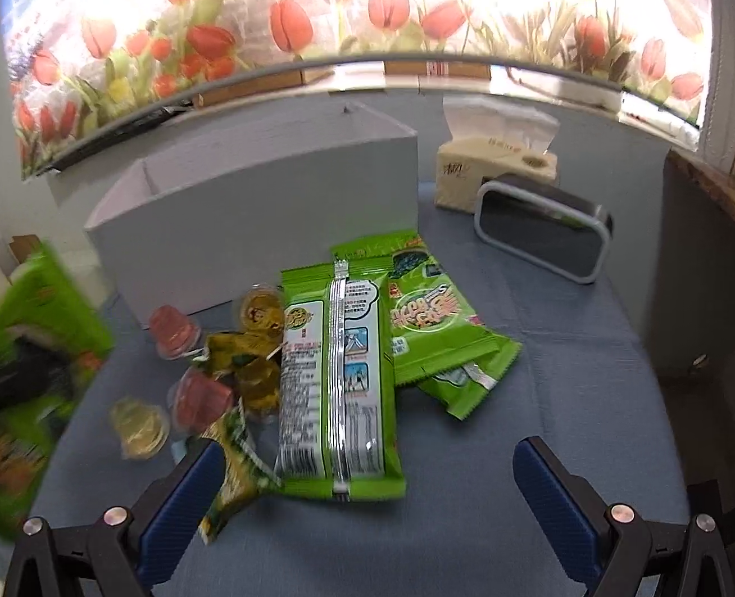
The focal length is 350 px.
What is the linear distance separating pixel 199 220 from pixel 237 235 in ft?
0.117

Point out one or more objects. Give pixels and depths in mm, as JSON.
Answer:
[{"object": "tissue box", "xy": [491, 172], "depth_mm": 346}]

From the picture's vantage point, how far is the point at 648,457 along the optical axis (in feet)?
0.543

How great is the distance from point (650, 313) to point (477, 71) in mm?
688

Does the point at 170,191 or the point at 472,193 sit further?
the point at 472,193

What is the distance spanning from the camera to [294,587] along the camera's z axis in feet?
0.450

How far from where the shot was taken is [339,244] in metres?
0.311

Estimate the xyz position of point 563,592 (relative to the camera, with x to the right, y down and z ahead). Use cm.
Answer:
(11.3, 16.0, 11.7)

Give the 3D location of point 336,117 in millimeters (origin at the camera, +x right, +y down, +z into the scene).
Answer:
(-40, -241, 413)

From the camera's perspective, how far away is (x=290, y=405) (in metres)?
0.195

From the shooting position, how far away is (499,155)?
342 mm

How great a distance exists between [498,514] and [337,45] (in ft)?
1.898

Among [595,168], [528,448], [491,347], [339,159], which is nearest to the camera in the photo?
[528,448]

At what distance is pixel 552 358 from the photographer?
0.237 metres

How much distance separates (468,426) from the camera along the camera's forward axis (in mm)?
205

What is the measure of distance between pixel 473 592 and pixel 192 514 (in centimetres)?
15.5

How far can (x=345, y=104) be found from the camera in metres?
0.406

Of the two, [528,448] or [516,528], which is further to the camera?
[516,528]
